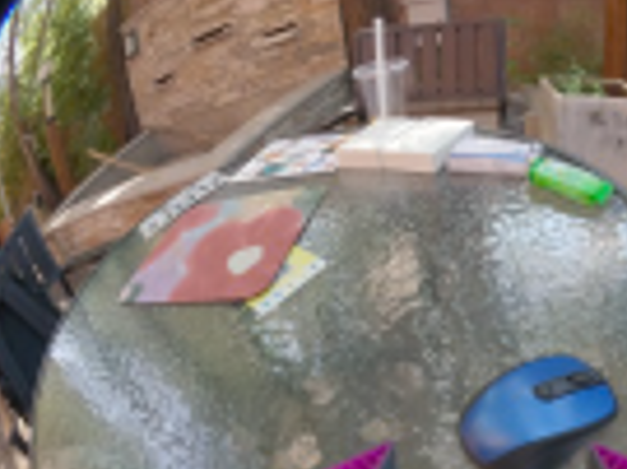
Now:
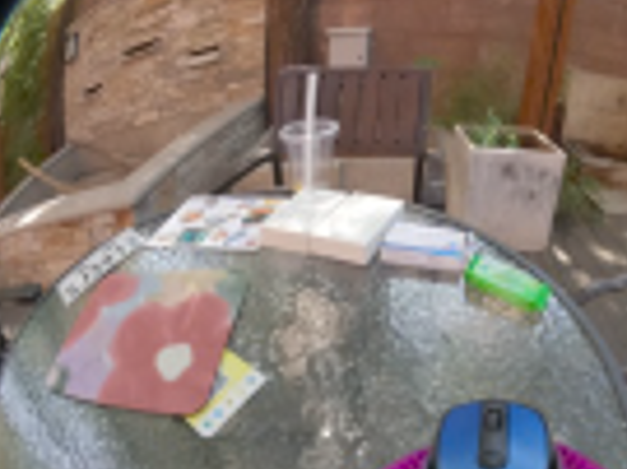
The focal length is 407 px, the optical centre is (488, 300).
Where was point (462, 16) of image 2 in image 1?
out of view
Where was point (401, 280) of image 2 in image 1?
[469, 186]
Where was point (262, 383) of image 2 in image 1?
[323, 267]
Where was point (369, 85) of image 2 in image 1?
[445, 40]
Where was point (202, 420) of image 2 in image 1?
[262, 300]
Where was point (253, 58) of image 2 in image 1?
[331, 31]
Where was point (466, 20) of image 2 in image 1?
out of view
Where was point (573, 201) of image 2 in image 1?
out of view
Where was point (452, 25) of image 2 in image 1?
out of view
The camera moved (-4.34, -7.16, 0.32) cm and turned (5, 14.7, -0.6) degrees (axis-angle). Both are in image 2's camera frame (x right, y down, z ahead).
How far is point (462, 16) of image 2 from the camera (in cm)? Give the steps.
In image 1: out of view, so can't triangulate
Depth by eye: about 261.4 cm
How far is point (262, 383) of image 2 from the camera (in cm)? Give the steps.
In image 1: (323, 267)
Lens distortion: too large to triangulate
Depth by eye: about 29.7 cm
